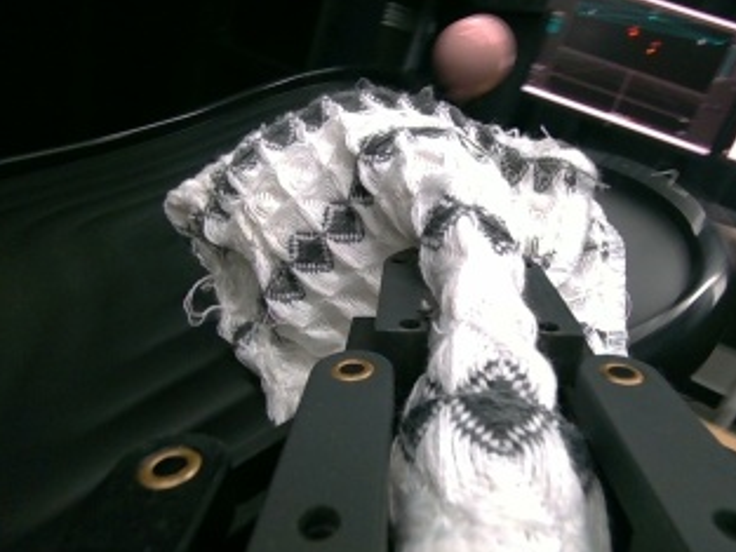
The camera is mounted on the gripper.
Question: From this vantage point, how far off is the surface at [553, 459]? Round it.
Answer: 6 centimetres

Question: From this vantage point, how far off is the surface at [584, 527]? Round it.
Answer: 6 centimetres

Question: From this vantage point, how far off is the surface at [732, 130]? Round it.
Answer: 133 centimetres

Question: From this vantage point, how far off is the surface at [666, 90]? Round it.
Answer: 137 centimetres

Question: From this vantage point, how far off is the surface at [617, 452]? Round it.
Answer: 6 centimetres

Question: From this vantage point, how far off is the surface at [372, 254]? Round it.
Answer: 13 centimetres

